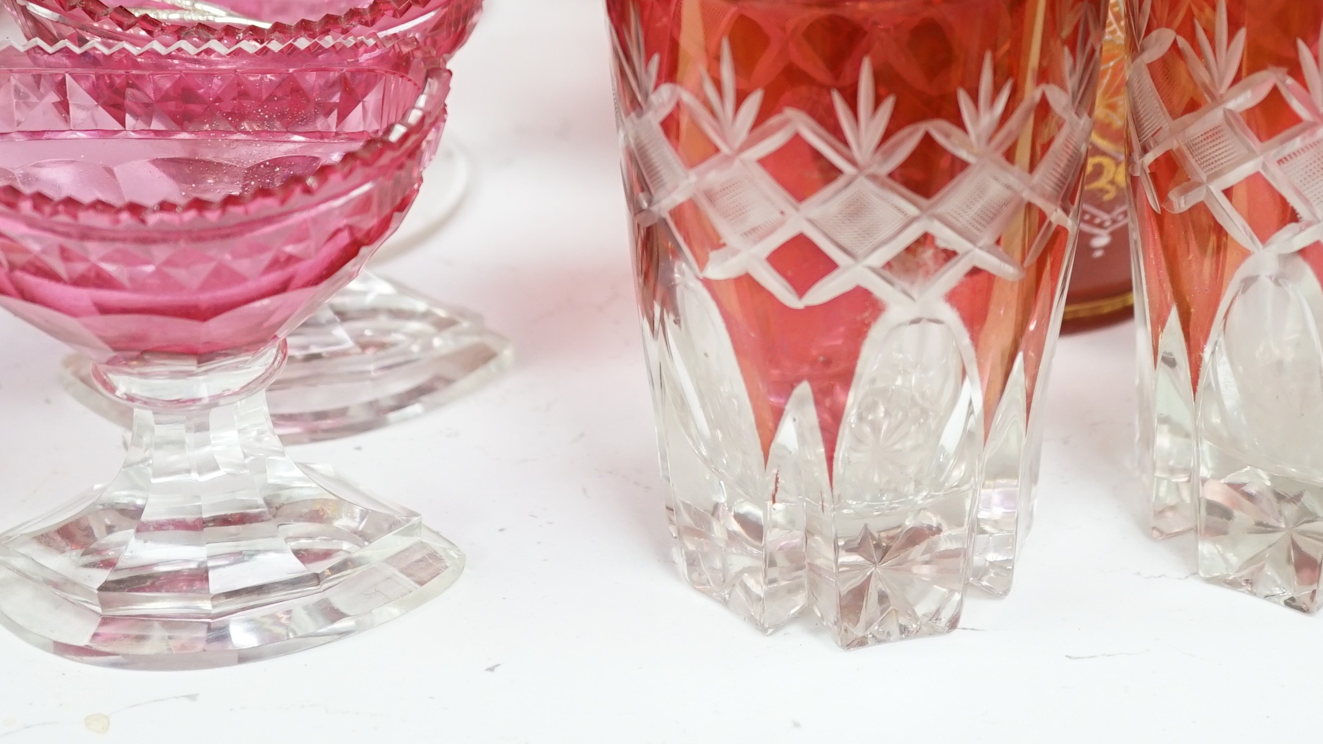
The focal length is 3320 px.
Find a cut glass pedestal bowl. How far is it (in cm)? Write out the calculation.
Pixel: (173, 318)
Endpoints: (108, 50), (255, 656)
Apparent size = sqrt((255 - 108)^2 + (656 - 50)^2) = 624 px
Real size ≈ 9.0 cm
Depth = focal length * real size / apparent size = 3320 * 9.0 / 624 = 47.9 cm
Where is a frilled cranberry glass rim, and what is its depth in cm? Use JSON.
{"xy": [143, 61], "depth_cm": 48.4}
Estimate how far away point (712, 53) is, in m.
0.443
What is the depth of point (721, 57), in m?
0.442
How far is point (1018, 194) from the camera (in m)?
0.453
